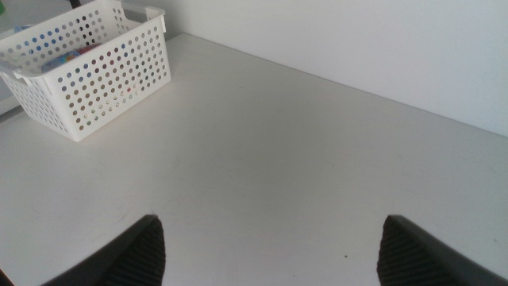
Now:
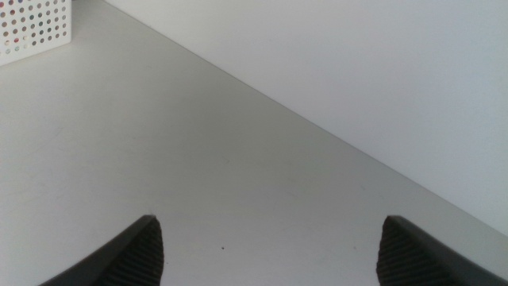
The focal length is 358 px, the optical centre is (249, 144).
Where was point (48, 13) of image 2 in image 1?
[149, 59]
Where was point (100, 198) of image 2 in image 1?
[222, 219]
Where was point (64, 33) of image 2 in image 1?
[165, 74]
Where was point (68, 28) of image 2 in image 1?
[167, 69]
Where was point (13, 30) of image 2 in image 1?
[125, 81]
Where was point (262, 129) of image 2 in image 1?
[365, 125]
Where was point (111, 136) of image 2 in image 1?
[221, 159]
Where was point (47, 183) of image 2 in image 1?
[176, 212]
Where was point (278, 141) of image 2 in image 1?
[385, 134]
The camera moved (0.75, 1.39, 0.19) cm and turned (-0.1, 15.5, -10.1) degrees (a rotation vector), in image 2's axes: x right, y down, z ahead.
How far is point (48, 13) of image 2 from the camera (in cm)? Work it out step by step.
In image 1: (149, 59)
Lens distortion: small
Corrected for the turn = (149, 59) rotated by (0.1, -15.5, 10.1) degrees = (53, 21)
Shift in y = 21 - 13 = 8 px, too small to triangulate
Depth ≈ 61.0 cm
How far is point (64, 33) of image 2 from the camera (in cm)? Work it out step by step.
In image 1: (165, 74)
Lens distortion: small
Corrected for the turn = (165, 74) rotated by (0.1, -15.5, 10.1) degrees = (69, 42)
Shift in y = 42 - 33 = 9 px, too small to triangulate
Depth ≈ 67.0 cm
